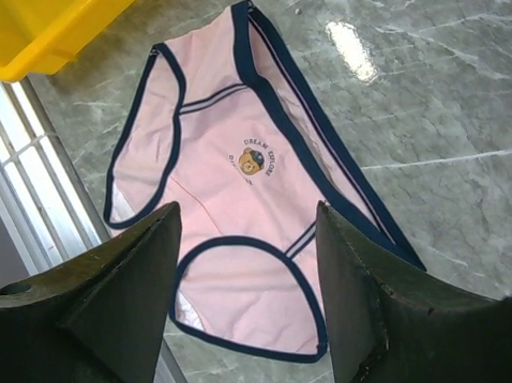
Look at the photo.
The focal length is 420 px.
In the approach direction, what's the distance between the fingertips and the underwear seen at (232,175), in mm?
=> 142 millimetres
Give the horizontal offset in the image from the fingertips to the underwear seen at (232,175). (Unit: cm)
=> 2 centimetres left
